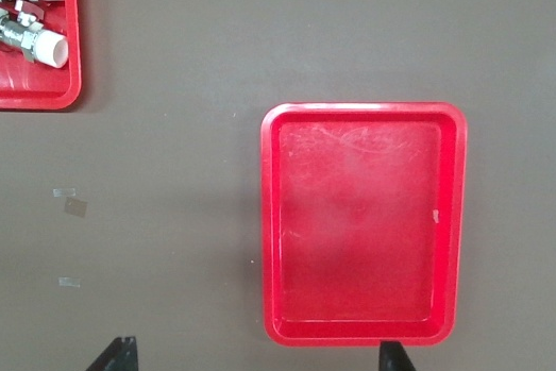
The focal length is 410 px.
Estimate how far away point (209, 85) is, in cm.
54.3
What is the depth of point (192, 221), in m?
0.57
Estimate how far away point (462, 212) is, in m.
0.57
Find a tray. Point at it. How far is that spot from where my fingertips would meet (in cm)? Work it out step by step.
Where the fingertips would meet: at (262, 349), depth ~ 16.4 cm
Tray: at (364, 179), depth ~ 56.0 cm
Ahead = object depth - fingertip depth = 56.0 - 16.4 = 39.6 cm
Right of the fingertips ~ 11.2 cm
Down from the fingertips ~ -8.7 cm
Straight-line distance = sqrt(ahead**2 + right**2 + down**2) = sqrt(39.6**2 + 11.2**2 + (-8.7)**2) = 42.1 cm
